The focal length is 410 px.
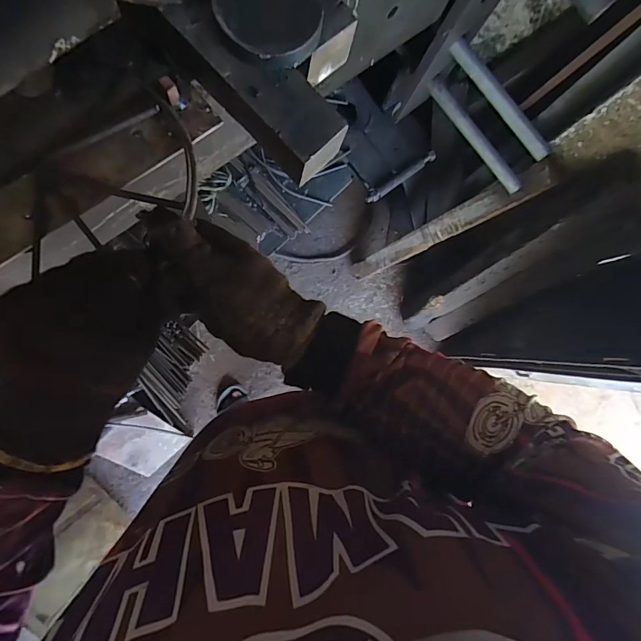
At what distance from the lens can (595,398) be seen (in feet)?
4.936

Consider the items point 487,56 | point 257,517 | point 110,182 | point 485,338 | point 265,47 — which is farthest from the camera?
point 485,338

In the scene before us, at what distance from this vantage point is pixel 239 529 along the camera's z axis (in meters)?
0.232

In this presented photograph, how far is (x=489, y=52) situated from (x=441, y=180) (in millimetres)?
310

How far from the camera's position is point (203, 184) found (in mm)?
865

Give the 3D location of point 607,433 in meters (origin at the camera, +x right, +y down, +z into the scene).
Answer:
(1.056, 0.416, 1.522)

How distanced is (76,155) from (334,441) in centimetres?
30.4

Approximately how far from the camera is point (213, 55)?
1.014 feet

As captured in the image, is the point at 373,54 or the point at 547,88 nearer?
the point at 373,54

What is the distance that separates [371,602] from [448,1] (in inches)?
26.75

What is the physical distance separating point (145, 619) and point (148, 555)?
4.4 cm

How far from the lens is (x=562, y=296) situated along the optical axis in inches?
38.99

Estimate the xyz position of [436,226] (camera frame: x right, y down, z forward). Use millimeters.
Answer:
(297, -242, 1059)

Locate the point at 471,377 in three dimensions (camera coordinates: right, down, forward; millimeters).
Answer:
(115, 43, 316)

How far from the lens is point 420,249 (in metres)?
1.136

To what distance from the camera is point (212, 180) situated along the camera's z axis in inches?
34.50

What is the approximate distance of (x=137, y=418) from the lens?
101.0 centimetres

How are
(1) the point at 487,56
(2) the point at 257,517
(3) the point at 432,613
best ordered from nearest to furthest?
(3) the point at 432,613 < (2) the point at 257,517 < (1) the point at 487,56

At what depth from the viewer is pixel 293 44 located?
0.301 meters

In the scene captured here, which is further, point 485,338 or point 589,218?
point 485,338

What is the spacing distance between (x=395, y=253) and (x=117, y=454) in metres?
0.899

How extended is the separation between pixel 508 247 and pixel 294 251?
64.7cm

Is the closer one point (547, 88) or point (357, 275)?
point (547, 88)
